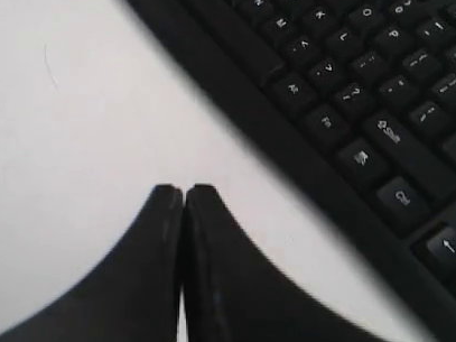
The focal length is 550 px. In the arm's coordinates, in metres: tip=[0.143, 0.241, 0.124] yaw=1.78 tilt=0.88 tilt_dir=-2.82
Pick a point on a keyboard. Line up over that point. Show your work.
Keyboard: pixel (323, 43)
Going straight down, the gripper lands at: (209, 330)
Error right in the picture ≈ 0.061 m
Error up in the picture ≈ 0.139 m
Picture right, in the arm's axes = (cos(yaw), sin(yaw)) = (cos(1.78), sin(1.78)) = (-0.208, 0.978)
Picture up, in the arm's axes = (-sin(yaw), cos(yaw)) = (-0.978, -0.208)
Move = error right · picture right + error up · picture up = 0.061 · (-0.208, 0.978) + 0.139 · (-0.978, -0.208) = (-0.149, 0.031) m
Target = tip + move = (0.143, 0.241) + (-0.149, 0.031) = (-0.006, 0.272) m
Distance to move = √((-0.149)² + 0.031²) = 0.152 m
Lined up to begin with (within 0.02 m)? 0.152 ≥ 0.02, so no
